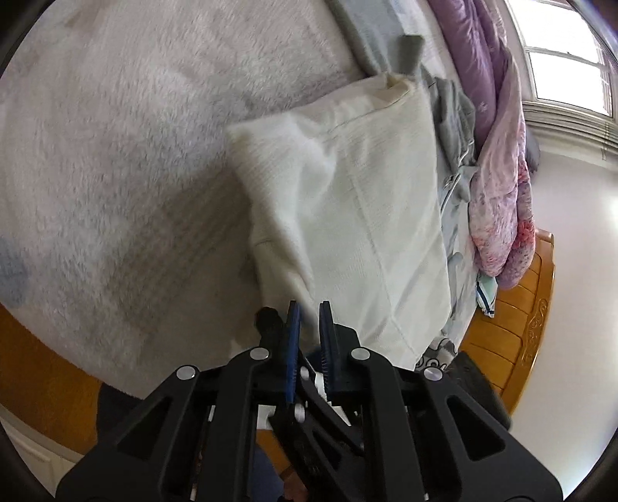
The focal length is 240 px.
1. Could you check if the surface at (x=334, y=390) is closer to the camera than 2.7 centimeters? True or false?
False
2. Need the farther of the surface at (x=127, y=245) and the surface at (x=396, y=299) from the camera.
surface at (x=396, y=299)
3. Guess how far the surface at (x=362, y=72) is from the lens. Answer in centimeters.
21.6
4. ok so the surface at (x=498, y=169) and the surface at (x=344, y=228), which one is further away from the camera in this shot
surface at (x=498, y=169)
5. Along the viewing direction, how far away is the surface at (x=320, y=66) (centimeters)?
18.2
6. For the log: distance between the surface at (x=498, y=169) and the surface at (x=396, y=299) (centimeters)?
65.0
